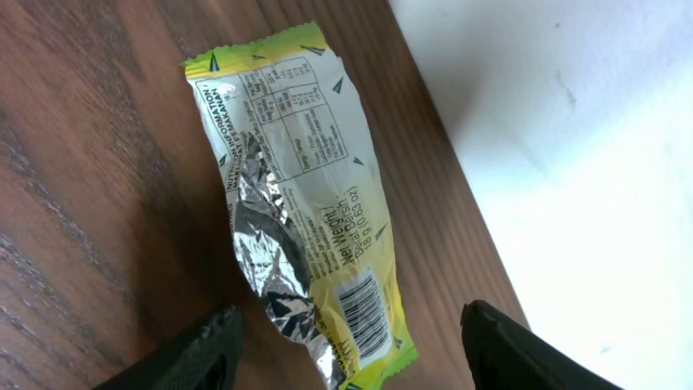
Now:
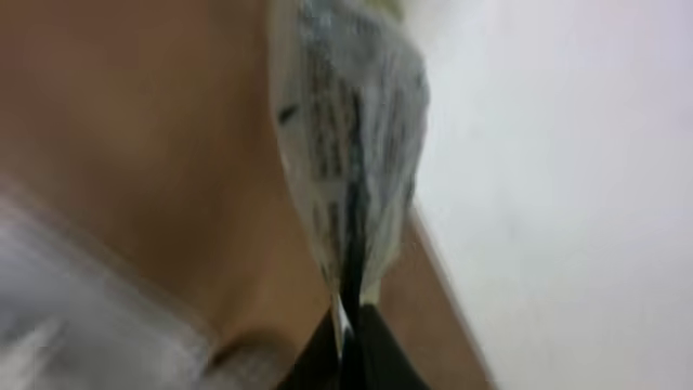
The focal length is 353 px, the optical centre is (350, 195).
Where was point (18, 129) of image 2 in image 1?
out of view
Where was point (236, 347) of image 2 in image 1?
out of view
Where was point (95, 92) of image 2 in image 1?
out of view
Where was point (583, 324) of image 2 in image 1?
out of view
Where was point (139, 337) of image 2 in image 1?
out of view
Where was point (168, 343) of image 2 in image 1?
out of view
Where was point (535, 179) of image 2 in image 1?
out of view
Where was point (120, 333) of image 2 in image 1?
out of view
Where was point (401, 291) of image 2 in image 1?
out of view
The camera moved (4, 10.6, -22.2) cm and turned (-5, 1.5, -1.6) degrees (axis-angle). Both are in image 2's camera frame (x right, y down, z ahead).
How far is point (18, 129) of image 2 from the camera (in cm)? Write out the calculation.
Match in image 1: out of view, so can't triangulate
Depth by eye ≈ 24.0 cm
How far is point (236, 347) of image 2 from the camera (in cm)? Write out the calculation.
Match in image 1: out of view, so can't triangulate
Depth by eye ≈ 35.6 cm
